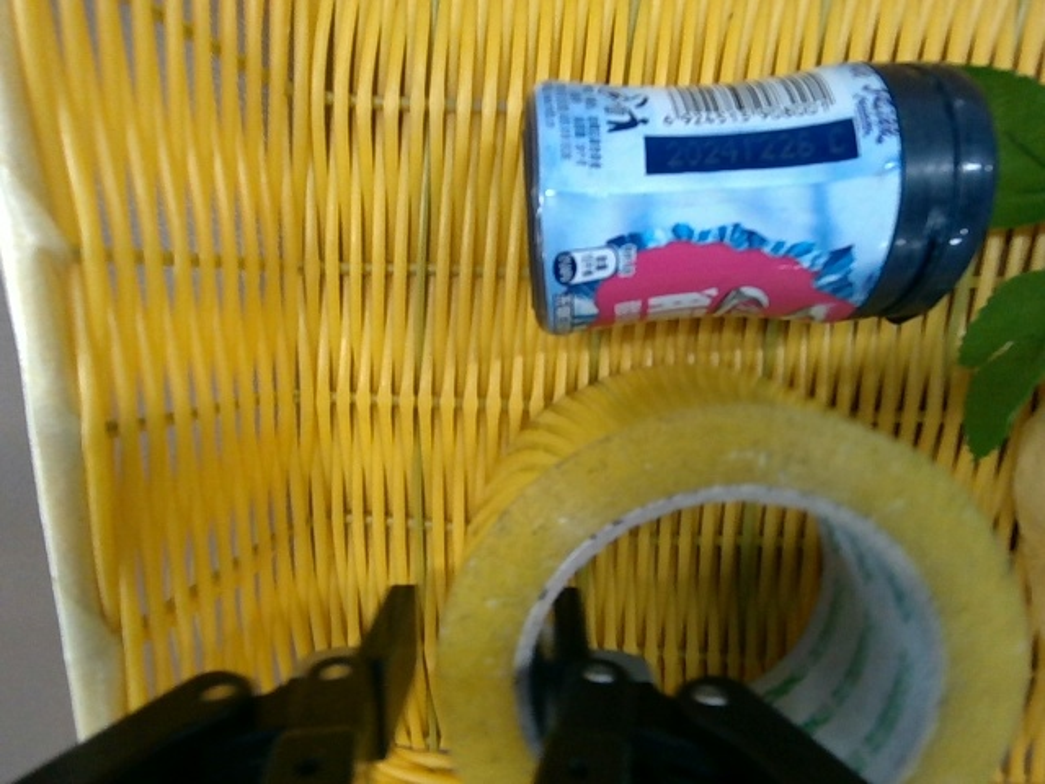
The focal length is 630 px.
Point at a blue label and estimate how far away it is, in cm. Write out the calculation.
Pixel: (828, 142)
Opposite edges: (645, 157), (857, 140)
Size in the image = √((857 − 645)² + (157 − 140)²) = 213 px
Physical size ≈ 3.5 cm
Distance = focal length × physical size / size in the image = 630 × 3.5 / 213 = 10.4 cm
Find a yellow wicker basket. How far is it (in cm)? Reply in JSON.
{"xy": [288, 358], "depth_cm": 15.7}
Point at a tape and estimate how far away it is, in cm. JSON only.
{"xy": [905, 673], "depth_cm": 13.4}
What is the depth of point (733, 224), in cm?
10.7
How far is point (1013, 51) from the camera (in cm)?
14.2
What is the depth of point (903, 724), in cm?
13.1
